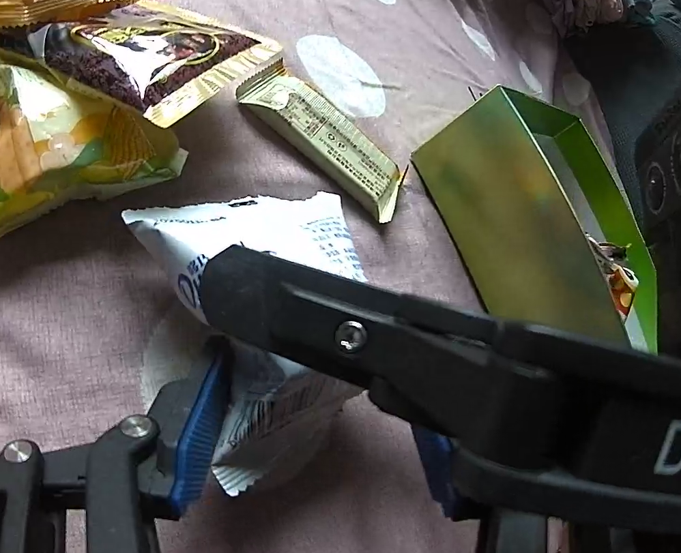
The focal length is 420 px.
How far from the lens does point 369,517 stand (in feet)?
0.451

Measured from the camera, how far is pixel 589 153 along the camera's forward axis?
32.2cm

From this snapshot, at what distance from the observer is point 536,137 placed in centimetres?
31.7

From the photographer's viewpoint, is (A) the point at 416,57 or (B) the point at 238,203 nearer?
(B) the point at 238,203

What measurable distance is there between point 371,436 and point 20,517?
12.5 cm

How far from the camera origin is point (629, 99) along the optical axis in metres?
0.652

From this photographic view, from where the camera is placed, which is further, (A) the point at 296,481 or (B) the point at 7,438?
(A) the point at 296,481

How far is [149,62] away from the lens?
0.109 meters

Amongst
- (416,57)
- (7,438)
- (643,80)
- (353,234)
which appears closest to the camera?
(7,438)

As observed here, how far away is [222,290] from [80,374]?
5.9 centimetres

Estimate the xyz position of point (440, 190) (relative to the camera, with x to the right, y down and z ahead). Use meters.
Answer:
(0.057, -0.048, 0.230)

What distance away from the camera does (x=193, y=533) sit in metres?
0.102

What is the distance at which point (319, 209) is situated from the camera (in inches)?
4.91

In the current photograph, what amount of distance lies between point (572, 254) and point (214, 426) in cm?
17.5

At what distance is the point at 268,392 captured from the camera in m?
0.091

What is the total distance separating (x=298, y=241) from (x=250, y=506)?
0.277 ft

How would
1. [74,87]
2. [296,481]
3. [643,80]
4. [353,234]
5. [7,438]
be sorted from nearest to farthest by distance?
[7,438] < [74,87] < [296,481] < [353,234] < [643,80]

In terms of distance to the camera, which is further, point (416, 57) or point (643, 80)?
point (643, 80)

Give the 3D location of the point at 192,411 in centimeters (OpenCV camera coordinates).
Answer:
(-3.1, 2.9, 8.1)

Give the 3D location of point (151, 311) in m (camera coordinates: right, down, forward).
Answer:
(-0.060, 0.012, 0.123)

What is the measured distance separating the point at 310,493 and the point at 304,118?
159mm

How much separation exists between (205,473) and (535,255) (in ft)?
0.596

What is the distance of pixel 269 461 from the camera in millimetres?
98
